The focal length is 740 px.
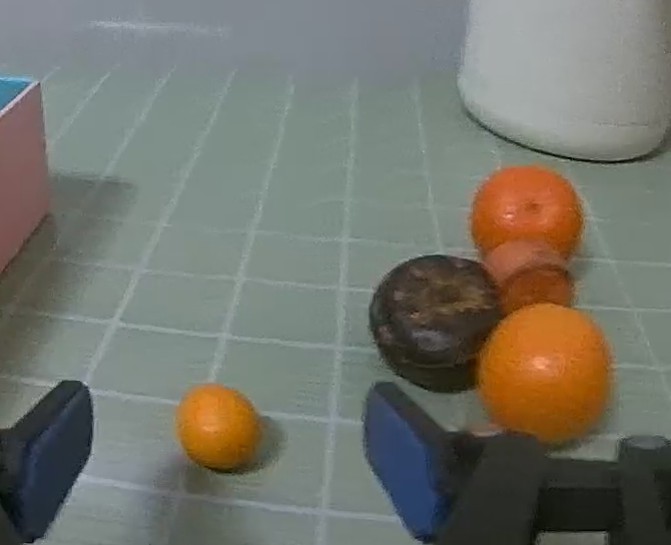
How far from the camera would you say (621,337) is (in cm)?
24.4

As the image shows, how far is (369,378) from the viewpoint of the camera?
22.0 centimetres

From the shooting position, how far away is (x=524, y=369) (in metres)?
0.184

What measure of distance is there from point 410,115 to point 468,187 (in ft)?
0.287

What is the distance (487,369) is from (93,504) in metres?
0.105

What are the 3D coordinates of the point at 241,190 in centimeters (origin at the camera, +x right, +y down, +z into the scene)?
(-3.9, -3.4, 31.2)

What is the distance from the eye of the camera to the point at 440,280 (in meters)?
0.220

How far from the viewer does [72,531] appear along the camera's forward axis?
16.2 cm

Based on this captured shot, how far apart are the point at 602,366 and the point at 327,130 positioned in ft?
0.729

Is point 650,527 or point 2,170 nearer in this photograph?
point 650,527

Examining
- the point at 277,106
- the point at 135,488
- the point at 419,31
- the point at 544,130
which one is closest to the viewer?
the point at 135,488

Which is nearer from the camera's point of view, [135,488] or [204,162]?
[135,488]

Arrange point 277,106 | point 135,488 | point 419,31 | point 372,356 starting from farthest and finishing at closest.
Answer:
1. point 419,31
2. point 277,106
3. point 372,356
4. point 135,488

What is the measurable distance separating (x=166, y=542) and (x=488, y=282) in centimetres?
11.9

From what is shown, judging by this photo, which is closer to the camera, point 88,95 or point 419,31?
point 88,95

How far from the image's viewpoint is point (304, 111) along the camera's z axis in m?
0.391

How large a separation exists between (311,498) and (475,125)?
0.268 m

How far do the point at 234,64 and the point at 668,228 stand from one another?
0.958 feet

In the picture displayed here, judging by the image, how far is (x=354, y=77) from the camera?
1.466 ft

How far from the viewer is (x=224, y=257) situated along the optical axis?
0.878 ft

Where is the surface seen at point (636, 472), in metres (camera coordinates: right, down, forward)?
(0.038, 0.025, 0.086)

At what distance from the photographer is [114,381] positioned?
0.208 m

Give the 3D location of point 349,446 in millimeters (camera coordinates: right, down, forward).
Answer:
(4, 46, 196)
